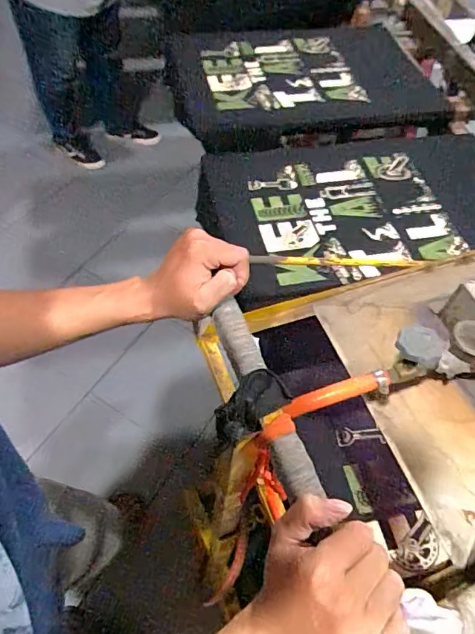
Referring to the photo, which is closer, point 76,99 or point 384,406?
point 384,406

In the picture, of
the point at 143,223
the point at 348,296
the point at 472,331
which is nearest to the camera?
the point at 472,331

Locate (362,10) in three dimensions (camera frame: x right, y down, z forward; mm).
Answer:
(398, -971, 1461)

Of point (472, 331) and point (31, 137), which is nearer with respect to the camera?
point (472, 331)

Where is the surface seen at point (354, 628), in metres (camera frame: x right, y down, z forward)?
(0.072, 0.193, 0.285)

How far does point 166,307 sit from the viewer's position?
0.461 meters

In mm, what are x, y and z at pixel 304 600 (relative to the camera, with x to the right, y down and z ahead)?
(43, 182, 295)

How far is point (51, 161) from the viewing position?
7.142 feet

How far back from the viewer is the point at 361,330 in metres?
0.604

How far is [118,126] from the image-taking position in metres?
2.160

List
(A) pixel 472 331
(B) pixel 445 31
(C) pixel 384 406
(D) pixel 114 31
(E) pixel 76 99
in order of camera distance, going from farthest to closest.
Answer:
(E) pixel 76 99 → (D) pixel 114 31 → (B) pixel 445 31 → (C) pixel 384 406 → (A) pixel 472 331

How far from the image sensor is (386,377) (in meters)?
0.450

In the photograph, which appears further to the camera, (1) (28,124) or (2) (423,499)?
(1) (28,124)

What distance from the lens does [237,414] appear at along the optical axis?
1.286 feet

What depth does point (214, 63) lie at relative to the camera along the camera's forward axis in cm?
109.5

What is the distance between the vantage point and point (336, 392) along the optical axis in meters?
0.454

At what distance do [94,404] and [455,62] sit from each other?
5.025 ft

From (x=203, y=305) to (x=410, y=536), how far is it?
0.368 meters

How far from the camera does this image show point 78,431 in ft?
5.359

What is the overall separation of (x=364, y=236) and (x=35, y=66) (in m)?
1.697

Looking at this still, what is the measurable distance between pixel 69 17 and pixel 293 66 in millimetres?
1060

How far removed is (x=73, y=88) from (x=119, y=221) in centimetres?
59.5

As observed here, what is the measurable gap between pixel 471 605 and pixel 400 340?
0.214m
